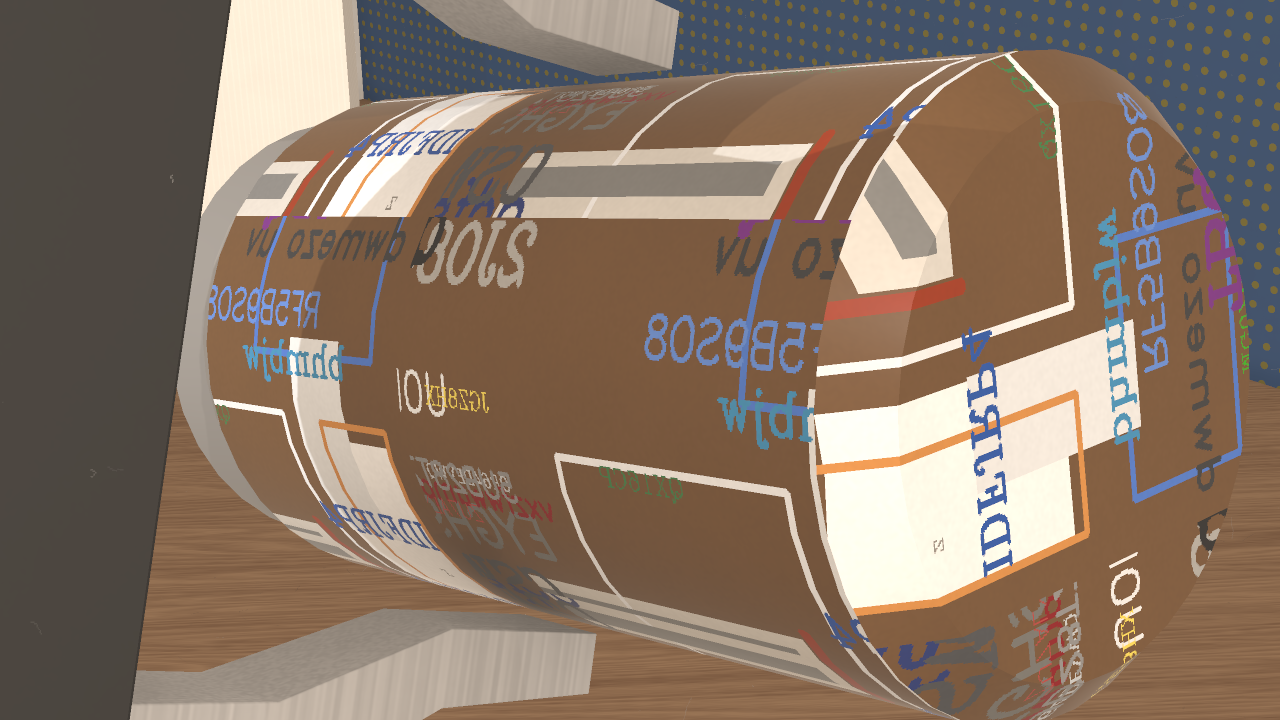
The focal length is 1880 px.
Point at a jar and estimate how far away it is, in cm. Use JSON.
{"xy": [750, 364], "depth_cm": 19.8}
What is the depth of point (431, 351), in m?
0.242
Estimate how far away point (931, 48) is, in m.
2.801
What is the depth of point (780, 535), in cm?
19.9
